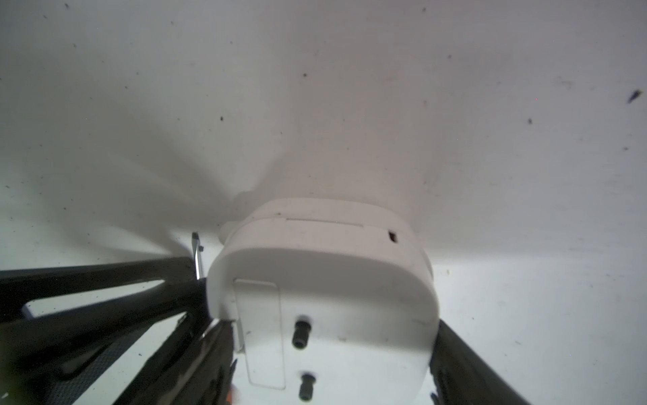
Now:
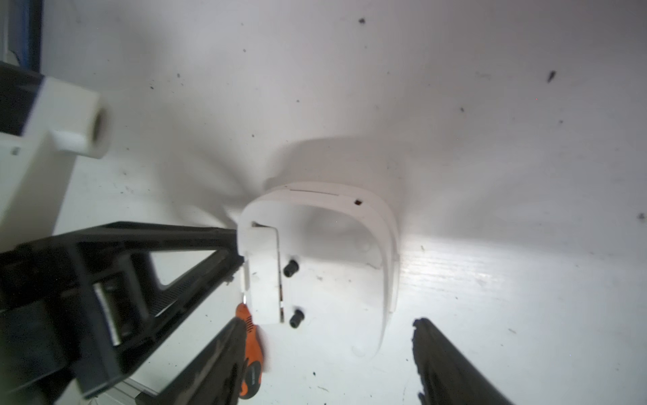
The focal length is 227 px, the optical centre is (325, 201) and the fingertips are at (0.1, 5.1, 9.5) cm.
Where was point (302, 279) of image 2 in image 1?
[315, 341]
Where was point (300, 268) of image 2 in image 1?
[312, 329]
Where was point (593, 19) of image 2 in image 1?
out of view
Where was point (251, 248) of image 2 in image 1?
[237, 315]
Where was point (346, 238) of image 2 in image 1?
[386, 292]
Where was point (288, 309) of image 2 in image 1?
[292, 375]
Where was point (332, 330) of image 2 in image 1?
[354, 395]
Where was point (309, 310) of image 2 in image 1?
[323, 373]
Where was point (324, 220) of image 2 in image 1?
[355, 271]
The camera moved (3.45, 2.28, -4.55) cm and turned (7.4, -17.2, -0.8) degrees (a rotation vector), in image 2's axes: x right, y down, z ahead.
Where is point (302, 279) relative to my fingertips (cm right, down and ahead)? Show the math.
In image 1: (315, 341)
Lens distortion: small
With the camera's turn undone = (315, 341) rotated by (-7.4, 17.2, 0.8) degrees = (385, 391)
Disparity in y = 391 - 279 = 112 px
Pixels from centre = 391 - 201 = 190 px
Depth = (focal length · move down - pixels from centre · move ahead) / disparity = (227 · 2.28 - 190 · (-4.55)) / 112 = (517.56 - (-864.5)) / 112 = 1382.06 / 112 = 12.3 cm
Right of the camera ≈ -1.2 cm
Down from the camera ≈ 4.0 cm
Offset = (right, down, depth) - fingertips = (-1.2, 4.0, 12.3) - (0.1, 5.1, 9.5) = (-1.3, -1.1, 2.8) cm
Between the fingers? no
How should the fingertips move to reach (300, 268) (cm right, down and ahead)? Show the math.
In image 1: (312, 329)
Lens distortion: small
With the camera's turn undone = (312, 329) rotated by (-7.4, 17.2, 0.8) degrees = (381, 376)
Disparity in y = 376 - 268 = 108 px
Pixels from centre = 376 - 201 = 175 px
Depth = (focal length · move down - pixels from centre · move ahead) / disparity = (227 · 2.28 - 175 · (-4.55)) / 108 = (517.56 - (-796.25)) / 108 = 1313.81 / 108 = 12.2 cm
Right of the camera ≈ -1.4 cm
Down from the camera ≈ 3.3 cm
Offset = (right, down, depth) - fingertips = (-1.4, 3.3, 12.2) - (0.1, 5.1, 9.5) = (-1.5, -1.8, 2.7) cm
Between the fingers? no
